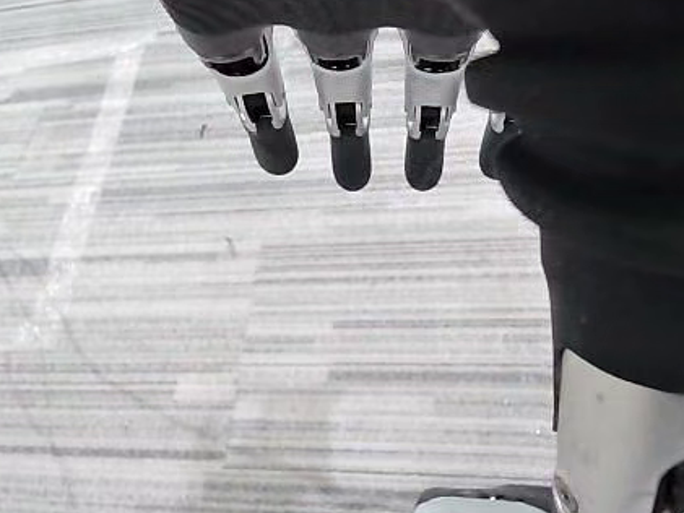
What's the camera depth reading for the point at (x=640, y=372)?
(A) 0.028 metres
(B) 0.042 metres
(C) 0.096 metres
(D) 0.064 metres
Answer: D
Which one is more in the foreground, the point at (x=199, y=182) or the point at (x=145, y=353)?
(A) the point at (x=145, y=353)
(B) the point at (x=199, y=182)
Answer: A
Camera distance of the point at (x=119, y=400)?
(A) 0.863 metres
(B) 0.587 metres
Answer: B
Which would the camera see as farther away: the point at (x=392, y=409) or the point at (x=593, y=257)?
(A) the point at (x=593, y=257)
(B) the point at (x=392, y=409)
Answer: B
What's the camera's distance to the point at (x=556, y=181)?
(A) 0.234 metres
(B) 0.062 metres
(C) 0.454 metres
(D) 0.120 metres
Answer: B
